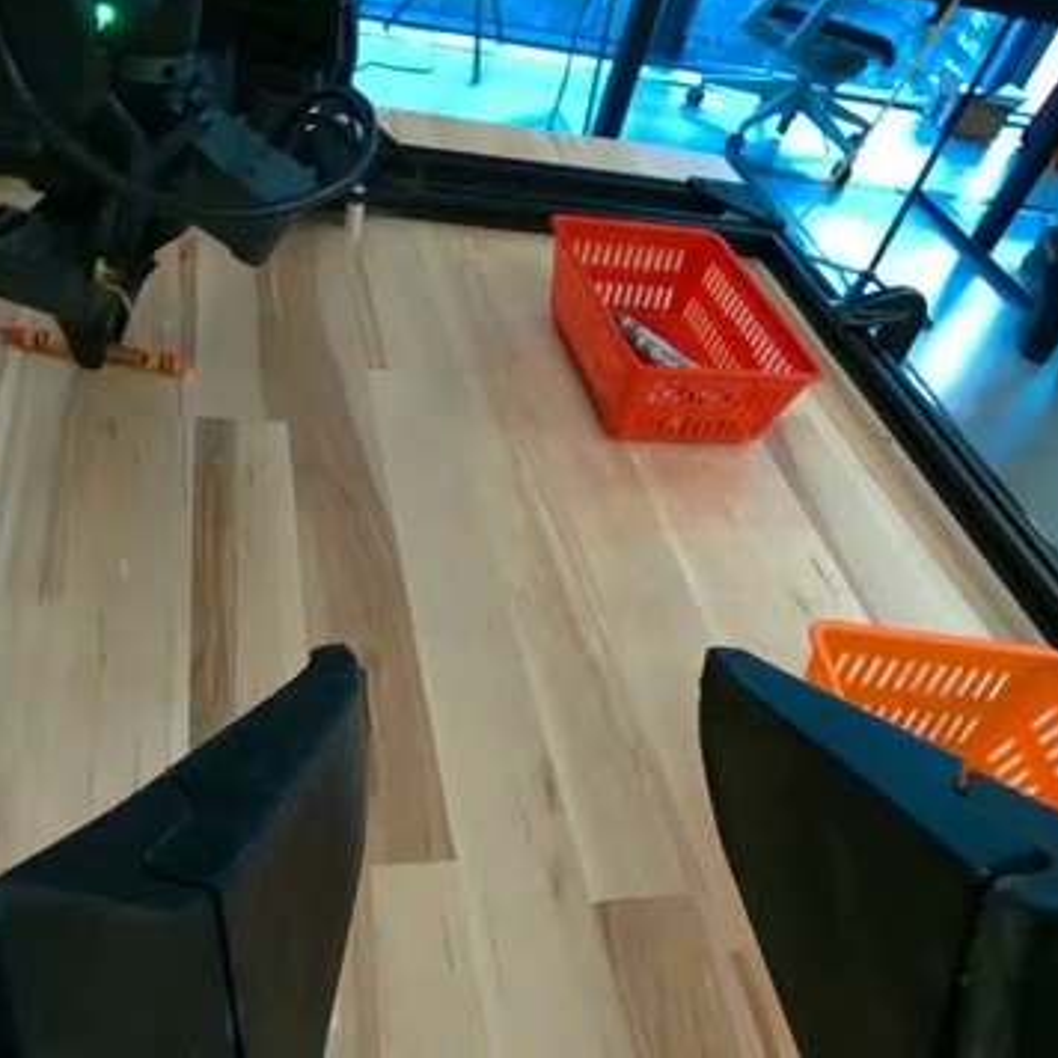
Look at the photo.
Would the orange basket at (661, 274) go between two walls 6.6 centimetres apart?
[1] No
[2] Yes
[1] No
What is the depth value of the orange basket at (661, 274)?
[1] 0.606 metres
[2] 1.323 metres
[1] 0.606 metres
